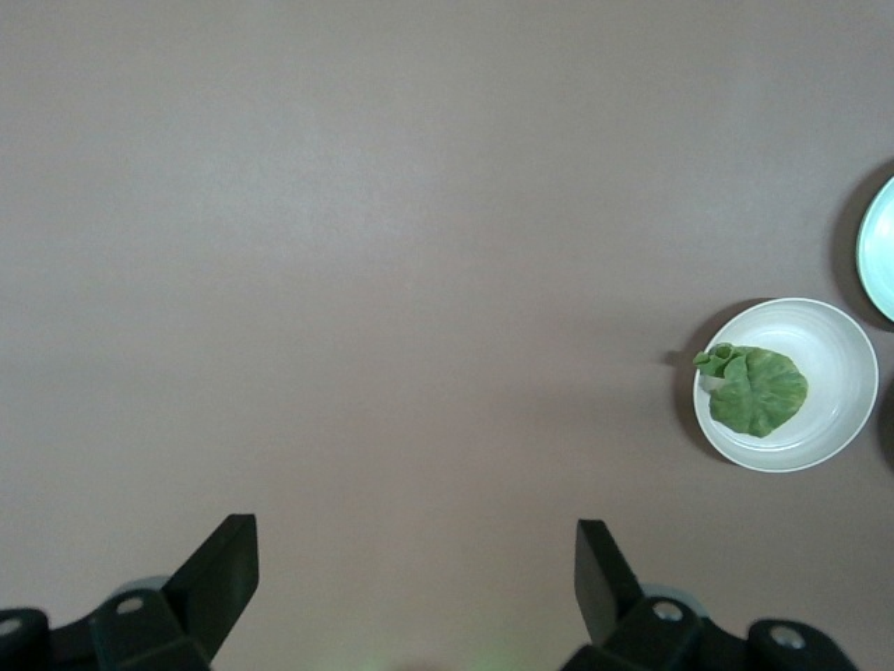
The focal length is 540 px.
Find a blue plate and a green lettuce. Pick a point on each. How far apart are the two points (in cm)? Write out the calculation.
Blue plate: pixel (873, 236), depth ≈ 57.5 cm
Green lettuce: pixel (761, 392), depth ≈ 60.8 cm
Difference in the image plane ≈ 19.7 cm
Depth difference = 60.8 − 57.5 = 3.3 cm
Total distance = √(difference in the image plane² + depth difference²) = √(19.7² + 3.3²) = 20.0 cm
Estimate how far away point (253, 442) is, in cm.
65.8
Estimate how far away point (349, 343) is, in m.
0.631
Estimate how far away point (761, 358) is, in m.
0.599
